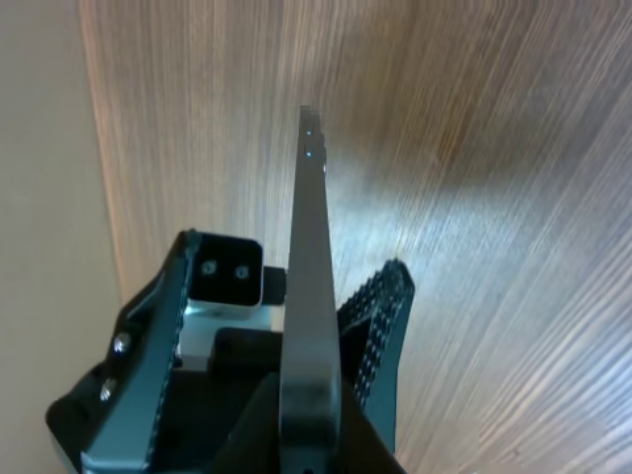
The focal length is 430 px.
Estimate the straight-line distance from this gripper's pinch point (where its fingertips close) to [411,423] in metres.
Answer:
0.44

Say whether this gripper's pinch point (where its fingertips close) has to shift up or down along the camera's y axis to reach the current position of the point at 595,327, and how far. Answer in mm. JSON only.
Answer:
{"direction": "down", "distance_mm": 35}

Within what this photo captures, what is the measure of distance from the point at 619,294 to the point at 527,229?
0.258ft

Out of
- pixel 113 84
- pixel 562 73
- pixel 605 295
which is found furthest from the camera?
pixel 113 84

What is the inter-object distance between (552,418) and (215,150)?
0.40 metres

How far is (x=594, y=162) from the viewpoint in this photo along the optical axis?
27.8cm

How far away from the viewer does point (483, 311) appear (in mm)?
370

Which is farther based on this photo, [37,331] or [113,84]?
[37,331]

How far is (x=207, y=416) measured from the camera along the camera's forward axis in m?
0.17

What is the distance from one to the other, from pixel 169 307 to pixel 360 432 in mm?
92

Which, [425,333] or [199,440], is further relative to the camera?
[425,333]

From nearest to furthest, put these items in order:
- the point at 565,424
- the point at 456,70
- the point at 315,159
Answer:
the point at 315,159 < the point at 456,70 < the point at 565,424

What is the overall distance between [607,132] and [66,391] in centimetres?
72.8

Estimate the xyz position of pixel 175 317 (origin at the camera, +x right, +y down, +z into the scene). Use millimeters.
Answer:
(-46, 27, 140)

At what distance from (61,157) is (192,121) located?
0.17 metres

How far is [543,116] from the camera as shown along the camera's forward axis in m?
0.28

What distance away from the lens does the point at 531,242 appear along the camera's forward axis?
32.3 centimetres

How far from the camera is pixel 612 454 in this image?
0.38 m

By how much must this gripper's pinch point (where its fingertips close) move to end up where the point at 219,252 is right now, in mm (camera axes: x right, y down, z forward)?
(-52, -26, 145)

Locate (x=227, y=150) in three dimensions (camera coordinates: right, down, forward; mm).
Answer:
(-88, -85, 418)

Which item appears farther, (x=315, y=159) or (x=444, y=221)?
(x=444, y=221)

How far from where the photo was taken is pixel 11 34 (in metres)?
0.38

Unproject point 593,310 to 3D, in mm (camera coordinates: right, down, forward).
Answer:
(209, 55, 325)

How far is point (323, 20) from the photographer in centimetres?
31.5

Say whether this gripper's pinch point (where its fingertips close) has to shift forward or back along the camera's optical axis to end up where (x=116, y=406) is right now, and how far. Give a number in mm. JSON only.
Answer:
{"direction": "forward", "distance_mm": 48}

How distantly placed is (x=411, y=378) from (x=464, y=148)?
0.25 meters

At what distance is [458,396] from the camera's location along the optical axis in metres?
0.43
